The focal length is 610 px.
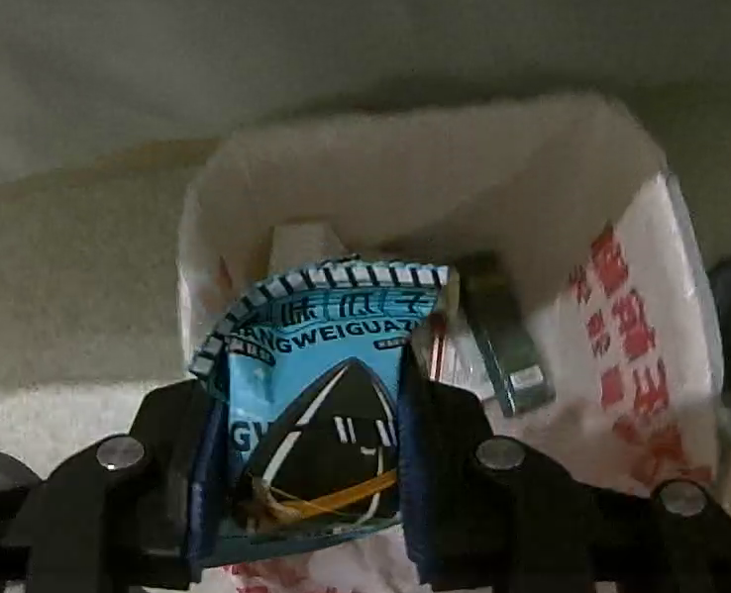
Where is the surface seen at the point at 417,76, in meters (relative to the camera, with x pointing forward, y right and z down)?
(0.242, 0.023, -0.091)

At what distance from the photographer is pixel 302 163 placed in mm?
269

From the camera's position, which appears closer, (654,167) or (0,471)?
(654,167)

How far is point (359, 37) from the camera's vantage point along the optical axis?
0.672 feet

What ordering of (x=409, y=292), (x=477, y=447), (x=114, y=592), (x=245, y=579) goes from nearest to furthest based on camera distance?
1. (x=114, y=592)
2. (x=477, y=447)
3. (x=409, y=292)
4. (x=245, y=579)

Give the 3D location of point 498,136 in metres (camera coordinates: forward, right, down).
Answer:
(0.273, 0.063, -0.073)

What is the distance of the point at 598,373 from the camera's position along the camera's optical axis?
345 millimetres

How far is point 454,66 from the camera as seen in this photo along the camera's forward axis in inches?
9.41

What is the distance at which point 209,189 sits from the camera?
0.826 feet

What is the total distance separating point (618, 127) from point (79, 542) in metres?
0.276

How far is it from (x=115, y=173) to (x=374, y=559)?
1.204 feet

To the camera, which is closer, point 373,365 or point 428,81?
point 373,365

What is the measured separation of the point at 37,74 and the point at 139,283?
298 millimetres

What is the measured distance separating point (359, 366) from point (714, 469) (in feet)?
0.752

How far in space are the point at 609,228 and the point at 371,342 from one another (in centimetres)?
24.7

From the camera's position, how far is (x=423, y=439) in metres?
0.089

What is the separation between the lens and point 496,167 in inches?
11.89

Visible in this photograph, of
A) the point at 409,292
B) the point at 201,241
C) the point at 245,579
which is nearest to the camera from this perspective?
the point at 409,292

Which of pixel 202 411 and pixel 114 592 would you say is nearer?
pixel 114 592

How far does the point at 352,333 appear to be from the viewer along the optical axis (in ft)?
0.341

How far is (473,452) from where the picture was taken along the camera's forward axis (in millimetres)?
84

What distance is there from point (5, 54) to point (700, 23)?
287 millimetres

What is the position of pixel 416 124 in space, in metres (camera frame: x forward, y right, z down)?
(0.259, 0.023, -0.075)
